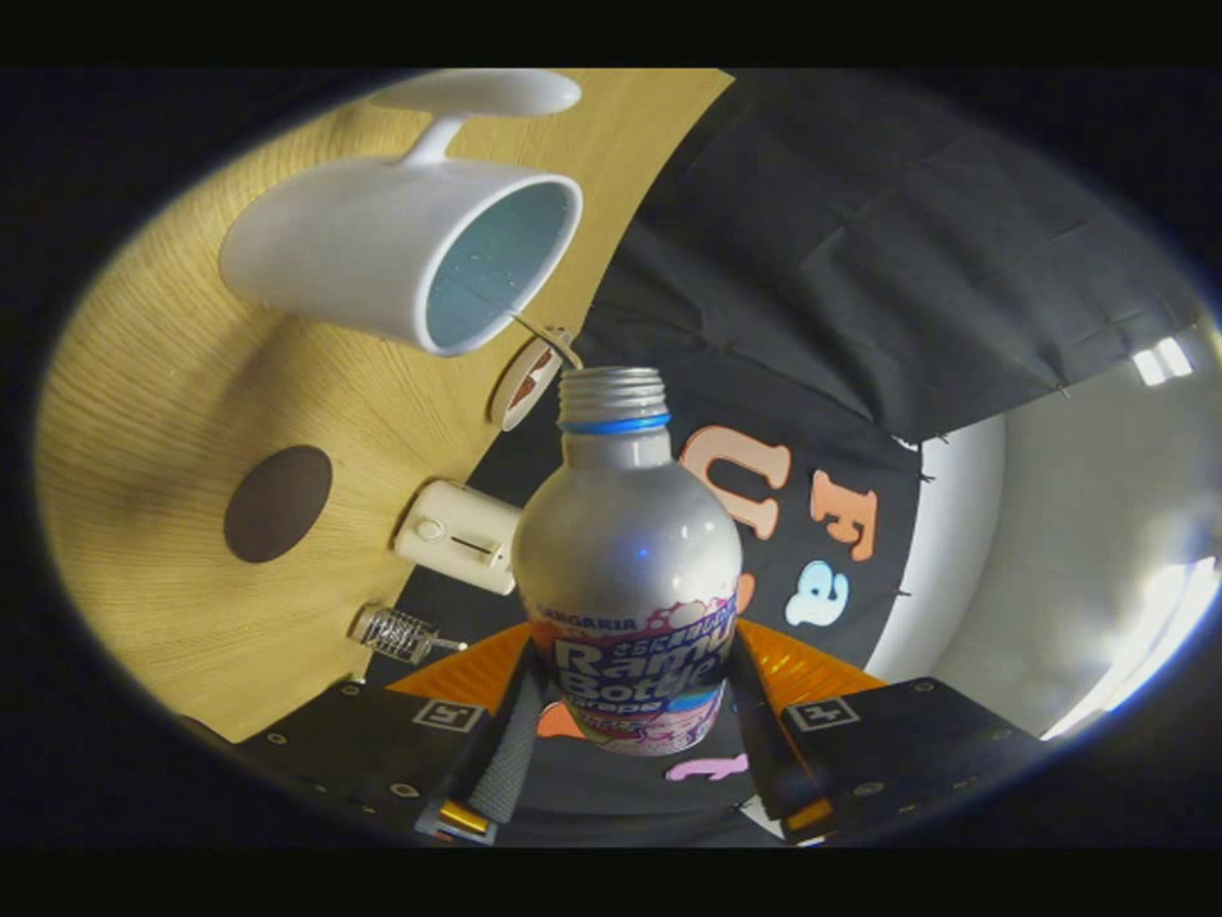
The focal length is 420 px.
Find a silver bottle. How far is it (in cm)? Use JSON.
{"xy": [629, 558], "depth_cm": 9.2}
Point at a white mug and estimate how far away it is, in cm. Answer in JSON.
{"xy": [402, 246], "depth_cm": 6.6}
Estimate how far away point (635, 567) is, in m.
0.09
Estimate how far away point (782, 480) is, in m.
1.07
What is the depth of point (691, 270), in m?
0.81
